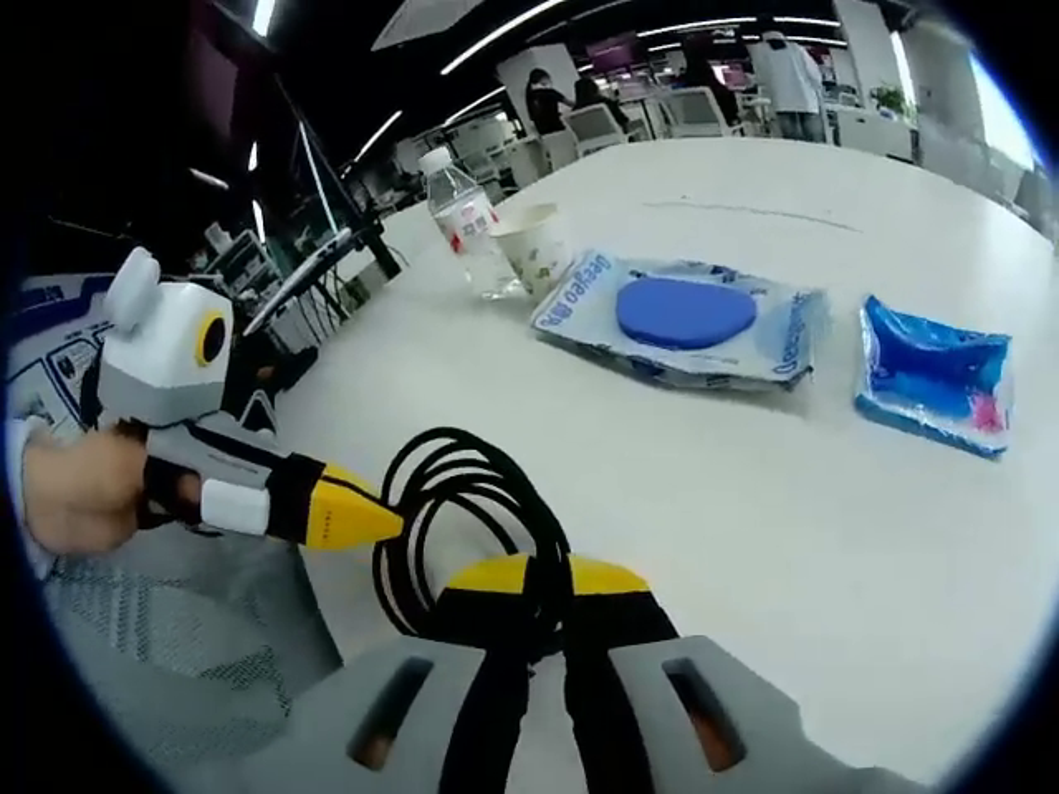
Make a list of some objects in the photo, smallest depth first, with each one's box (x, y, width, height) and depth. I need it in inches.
- white blue wipes packet: [531, 250, 295, 140]; 6.8 in
- blue oval object: [616, 278, 140, 73]; 9.0 in
- paper cup: [490, 203, 83, 98]; 10.5 in
- clear plastic bottle: [420, 147, 101, 152]; 11.5 in
- office chair: [564, 104, 65, 53]; 86.3 in
- office chair: [460, 152, 46, 51]; 165.9 in

